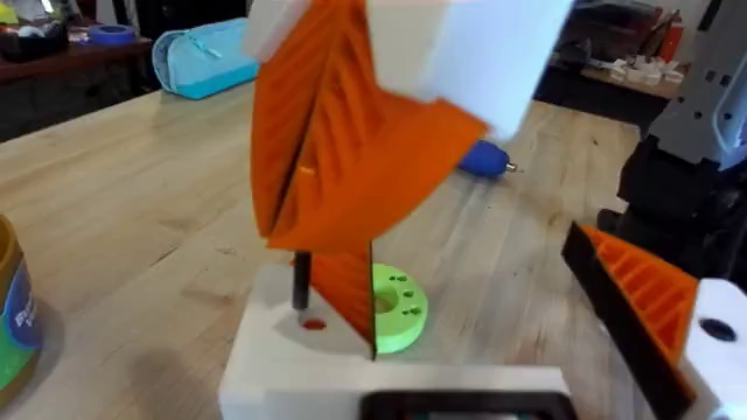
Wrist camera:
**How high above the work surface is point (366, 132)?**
245 mm

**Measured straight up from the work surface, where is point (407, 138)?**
247 mm

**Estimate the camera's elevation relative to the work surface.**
281 mm

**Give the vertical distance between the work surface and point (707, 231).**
96 mm

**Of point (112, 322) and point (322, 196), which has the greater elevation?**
point (322, 196)

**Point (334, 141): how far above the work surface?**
239 mm

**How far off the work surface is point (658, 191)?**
113 mm

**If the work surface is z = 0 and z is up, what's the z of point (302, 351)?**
218 mm

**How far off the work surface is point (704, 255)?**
82 mm

